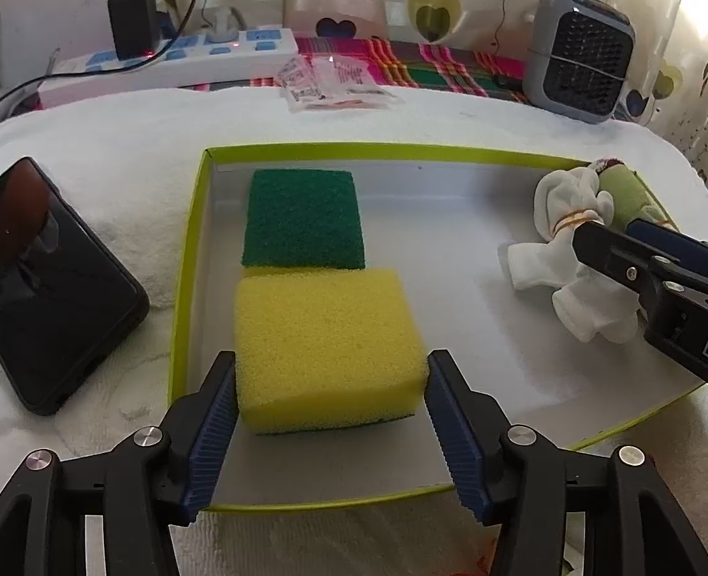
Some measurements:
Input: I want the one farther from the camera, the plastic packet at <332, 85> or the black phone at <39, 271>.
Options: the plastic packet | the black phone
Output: the plastic packet
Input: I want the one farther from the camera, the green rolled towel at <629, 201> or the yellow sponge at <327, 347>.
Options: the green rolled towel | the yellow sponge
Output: the green rolled towel
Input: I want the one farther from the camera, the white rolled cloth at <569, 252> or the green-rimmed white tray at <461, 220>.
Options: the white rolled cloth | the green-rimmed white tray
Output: the green-rimmed white tray
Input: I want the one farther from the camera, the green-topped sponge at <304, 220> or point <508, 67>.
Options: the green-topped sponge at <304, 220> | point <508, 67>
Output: point <508, 67>
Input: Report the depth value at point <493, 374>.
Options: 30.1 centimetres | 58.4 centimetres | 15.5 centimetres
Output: 15.5 centimetres
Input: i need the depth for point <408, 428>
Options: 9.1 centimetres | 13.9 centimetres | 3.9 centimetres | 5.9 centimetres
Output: 13.9 centimetres
